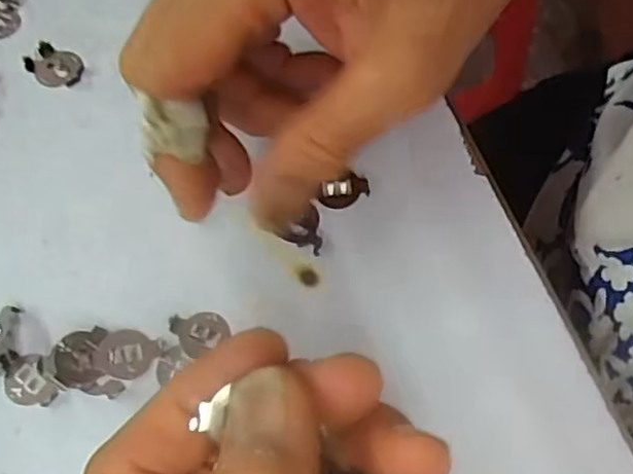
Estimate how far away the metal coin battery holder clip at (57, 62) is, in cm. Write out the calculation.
Edge pixels: (23, 57), (81, 79)
Physical size ≈ 2.4 cm
Size in pixels = sqrt((81 - 23)^2 + (79 - 57)^2) = 62 px
Focal length ≈ 690 px
Distance from the camera = focal length * physical size / size in pixels = 690 * 2.4 / 62 = 26.7 cm
